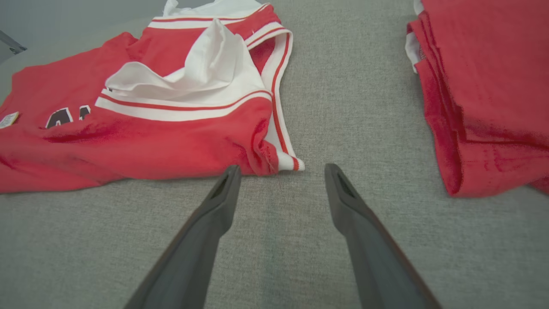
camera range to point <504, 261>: 11 cm
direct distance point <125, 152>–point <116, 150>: 1 cm
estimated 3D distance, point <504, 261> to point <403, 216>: 6 cm
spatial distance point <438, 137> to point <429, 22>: 9 cm
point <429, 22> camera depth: 15 cm
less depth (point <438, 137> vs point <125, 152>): Point <438, 137>
